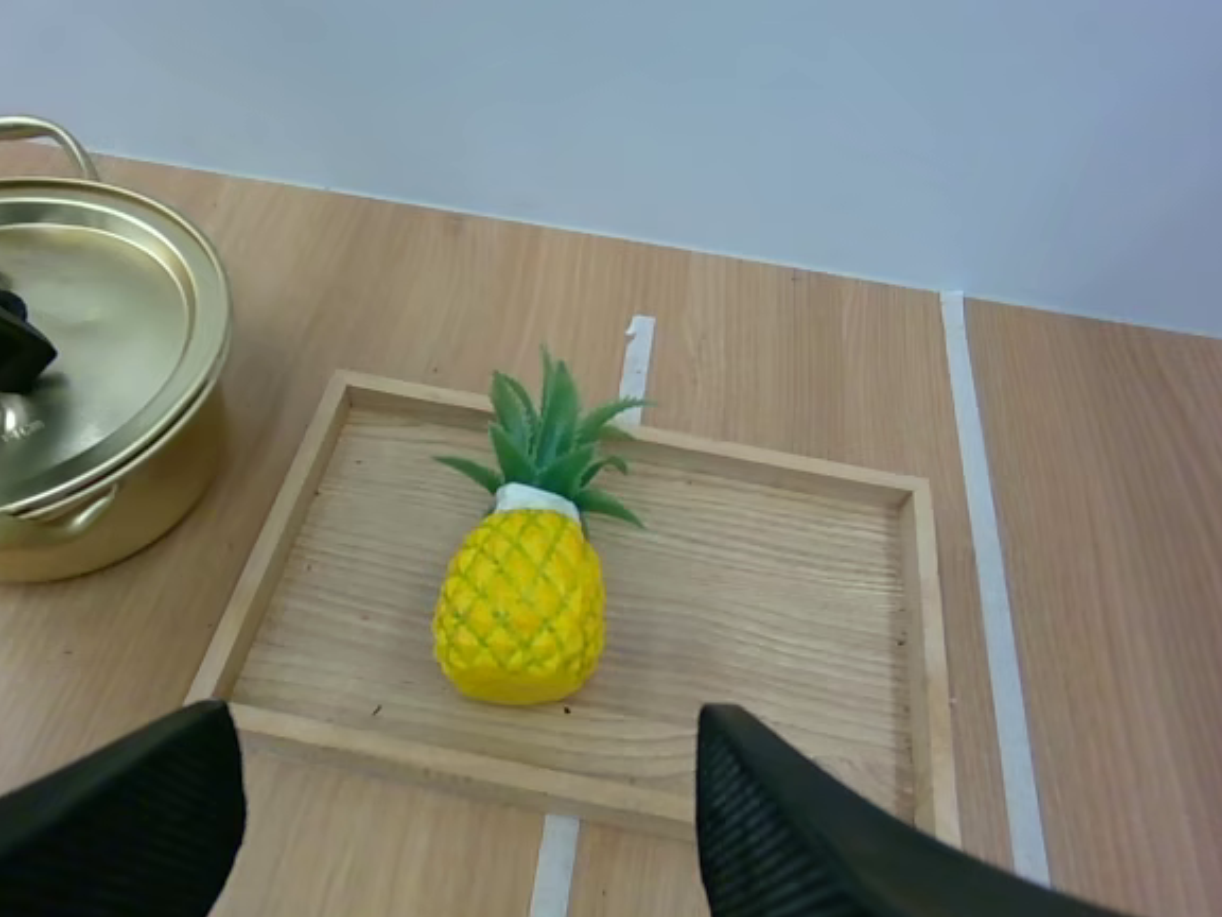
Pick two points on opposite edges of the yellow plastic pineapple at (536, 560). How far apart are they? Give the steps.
Real span ≈ 13.0 cm
Edge pixels: (531, 702), (545, 352)
Span in pixels = sqrt((545 - 531)^2 + (702 - 352)^2) = 350 px
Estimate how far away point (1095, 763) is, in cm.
30.8
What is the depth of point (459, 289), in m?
0.42
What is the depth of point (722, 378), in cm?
40.2
